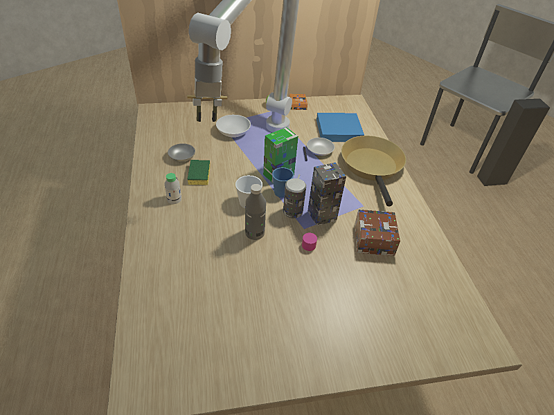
Q1. Find the distance between the bowl seen at (233, 125) and the camera.
A1. 1.77 m

Q2. Need depth of the box seen at (326, 193) from the camera.
A2. 1.30 m

Q3. how much deeper in the frame is the spot at pixel (48, 403) than the spot at pixel (191, 31)
A3. 0.58 m

Q4. i need the depth for the cylinder seen at (309, 241)
A4. 1.30 m

Q5. How far from the camera would you say the spot at pixel (378, 166) is?
A5. 1.63 m

